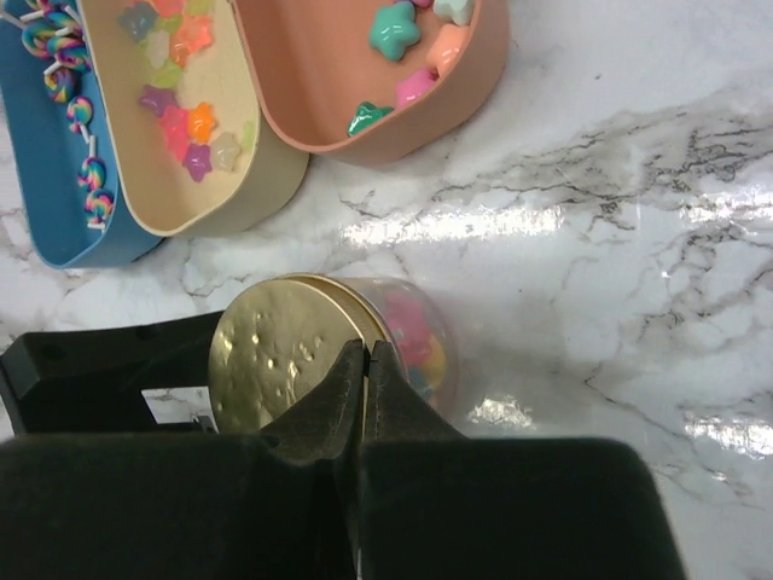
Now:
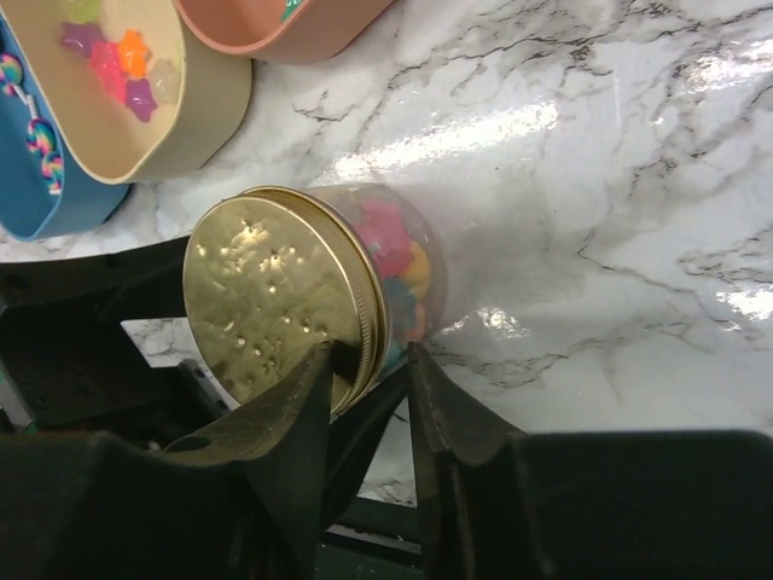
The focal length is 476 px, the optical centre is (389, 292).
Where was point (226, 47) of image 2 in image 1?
[298, 143]
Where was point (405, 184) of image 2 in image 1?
[431, 287]
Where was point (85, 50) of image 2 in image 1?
[158, 110]
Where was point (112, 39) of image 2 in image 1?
[185, 106]
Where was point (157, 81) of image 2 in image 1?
[218, 150]
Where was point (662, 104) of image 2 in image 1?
[676, 265]
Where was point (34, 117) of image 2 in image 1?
[91, 156]
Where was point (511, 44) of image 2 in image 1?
[548, 186]
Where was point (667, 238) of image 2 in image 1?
[669, 384]
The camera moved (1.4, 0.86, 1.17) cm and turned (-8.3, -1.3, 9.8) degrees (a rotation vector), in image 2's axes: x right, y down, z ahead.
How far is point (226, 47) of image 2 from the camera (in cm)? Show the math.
In image 1: (298, 143)
Lens distortion: small
With the camera's turn undone = (298, 143) rotated by (8.3, 1.3, -9.8) degrees = (273, 83)
Shift in x = 273 - 226 = 47 px
Pixels from centre = 273 - 389 = -116 px
Depth = (focal length × move right - pixels from centre × move ahead) / shift = (476 × 1.4 - (-116) × 1.17) / 47 = (666.4 - (-135.72)) / 47 = 802.12 / 47 = 17.1 cm
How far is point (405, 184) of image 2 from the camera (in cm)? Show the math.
In image 1: (431, 287)
Lens distortion: small
With the camera's turn undone = (431, 287) rotated by (8.3, 1.3, -9.8) degrees = (435, 210)
Shift in x = 435 - 405 = 30 px
Pixels from centre = 435 - 389 = 46 px
Depth = (focal length × move right - pixels from centre × move ahead) / shift = (476 × 1.4 - 46 × 1.17) / 30 = (666.4 - 53.82) / 30 = 612.58 / 30 = 20.4 cm
